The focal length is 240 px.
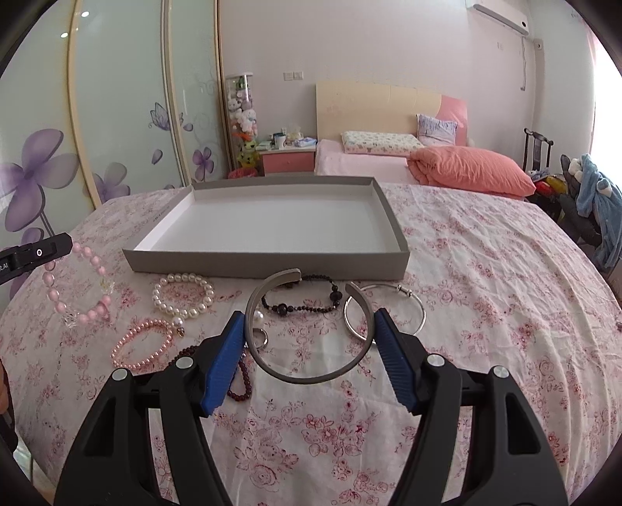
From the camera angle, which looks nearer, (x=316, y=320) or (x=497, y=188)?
(x=316, y=320)

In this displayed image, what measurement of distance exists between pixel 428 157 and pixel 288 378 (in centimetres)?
128.6

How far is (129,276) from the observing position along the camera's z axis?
24.2 cm

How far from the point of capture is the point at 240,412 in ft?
0.426

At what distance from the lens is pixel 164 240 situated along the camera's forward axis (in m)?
0.298

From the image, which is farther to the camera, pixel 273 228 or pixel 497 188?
pixel 497 188

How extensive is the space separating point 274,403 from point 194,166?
1822 mm

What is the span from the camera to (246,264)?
8.72 inches

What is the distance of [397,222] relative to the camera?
0.249 meters

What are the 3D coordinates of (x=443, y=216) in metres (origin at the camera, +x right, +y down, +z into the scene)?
(0.208, -0.057, 0.332)

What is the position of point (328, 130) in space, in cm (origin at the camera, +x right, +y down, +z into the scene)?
(16.3, -109.1, 195.0)

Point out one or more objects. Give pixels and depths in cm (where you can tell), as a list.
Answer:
- white pearl bracelet (183,296)
- open grey cuff bangle (307,374)
- floral bedspread (486,280): 21.5 cm
- grey tray (268,263): 21.9 cm

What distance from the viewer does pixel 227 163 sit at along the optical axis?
85.14 inches

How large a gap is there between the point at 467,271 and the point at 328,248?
161 mm

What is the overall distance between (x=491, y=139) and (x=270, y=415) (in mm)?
2946

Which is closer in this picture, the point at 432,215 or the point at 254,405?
the point at 254,405

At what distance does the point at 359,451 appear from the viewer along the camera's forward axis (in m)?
0.107

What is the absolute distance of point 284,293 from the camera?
22.1cm
